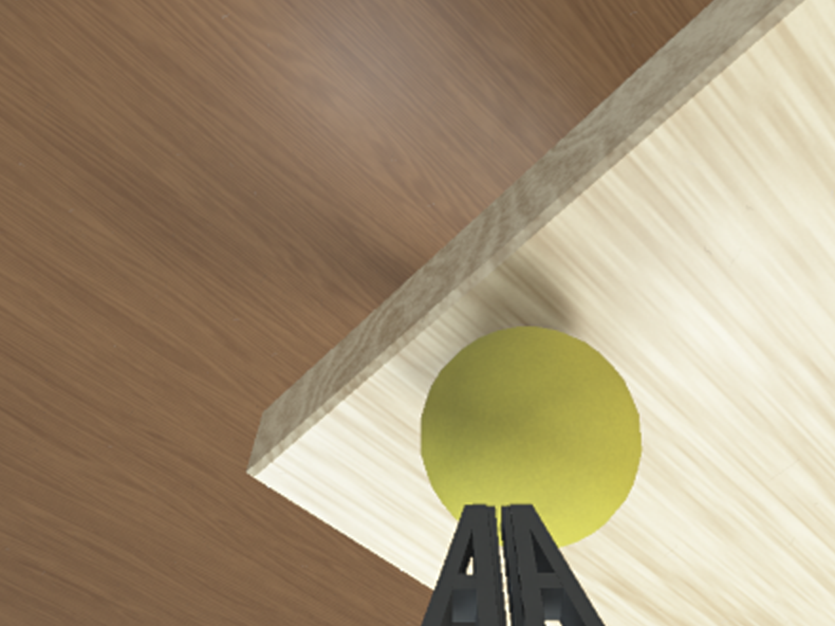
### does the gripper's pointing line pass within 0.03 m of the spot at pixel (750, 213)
no

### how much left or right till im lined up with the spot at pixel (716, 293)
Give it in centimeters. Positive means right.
5.6

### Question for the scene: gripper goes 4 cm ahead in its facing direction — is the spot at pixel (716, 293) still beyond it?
yes

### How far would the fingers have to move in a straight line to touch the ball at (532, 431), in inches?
0.7

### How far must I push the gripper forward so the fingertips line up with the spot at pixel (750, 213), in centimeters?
5.9

